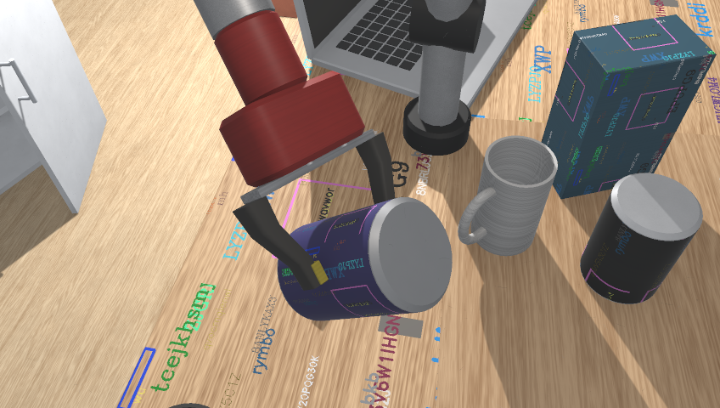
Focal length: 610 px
Question: Identify the one closer to the camera: the surface at (277, 155) or the box at (621, 100).
Answer: surface at (277, 155)

Question: Which object has the greater depth, the surface at (289, 87) or the can at (639, 237)?
Answer: can at (639, 237)

Question: For my depth test, please say which of the surface at (120, 237) and the mug at (508, 201) is the farther object.
Answer: surface at (120, 237)

Question: depth from camera for the surface at (239, 106)
Give it in centimetres.
Answer: 177.1

Question: is the surface at (64, 91) further away than 90cm from cam
Answer: yes

Question: Camera-to-surface at (78, 311) range, in centimetres?
Answer: 134.6

